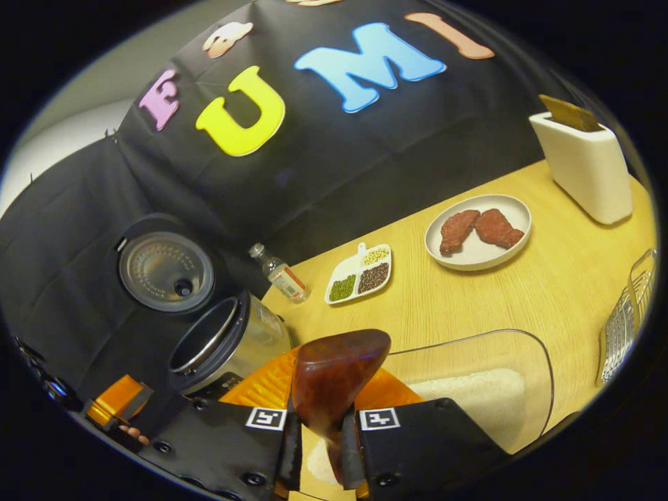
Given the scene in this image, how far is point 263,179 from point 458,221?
57.9 cm

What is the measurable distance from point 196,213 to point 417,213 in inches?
31.91

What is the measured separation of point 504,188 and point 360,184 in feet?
1.353

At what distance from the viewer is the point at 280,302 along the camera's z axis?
0.665 meters

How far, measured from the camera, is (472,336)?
0.225 metres

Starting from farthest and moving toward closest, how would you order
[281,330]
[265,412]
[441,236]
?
[441,236]
[281,330]
[265,412]

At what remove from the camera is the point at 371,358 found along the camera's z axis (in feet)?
0.233

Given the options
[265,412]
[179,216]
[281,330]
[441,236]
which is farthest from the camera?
[179,216]

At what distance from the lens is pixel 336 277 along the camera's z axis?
1.844ft

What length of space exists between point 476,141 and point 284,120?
55.5 centimetres

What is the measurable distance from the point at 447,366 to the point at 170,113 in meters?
1.162

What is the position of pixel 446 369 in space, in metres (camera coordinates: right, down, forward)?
(0.138, 0.161, 0.207)

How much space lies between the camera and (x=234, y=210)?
2.439 ft

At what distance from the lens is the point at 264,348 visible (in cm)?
28.0

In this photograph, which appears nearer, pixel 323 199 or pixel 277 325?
pixel 277 325

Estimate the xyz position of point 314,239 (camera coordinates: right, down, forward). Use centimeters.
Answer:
(-6.5, -4.5, 75.8)

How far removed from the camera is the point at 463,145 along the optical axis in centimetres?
47.9

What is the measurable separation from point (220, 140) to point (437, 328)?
0.815 m

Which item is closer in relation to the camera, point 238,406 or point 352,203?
point 238,406

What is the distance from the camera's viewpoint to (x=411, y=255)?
1.536ft

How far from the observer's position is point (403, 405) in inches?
2.68

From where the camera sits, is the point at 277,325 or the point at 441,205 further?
the point at 441,205

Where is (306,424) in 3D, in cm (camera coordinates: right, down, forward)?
(-1.0, 8.4, 6.7)
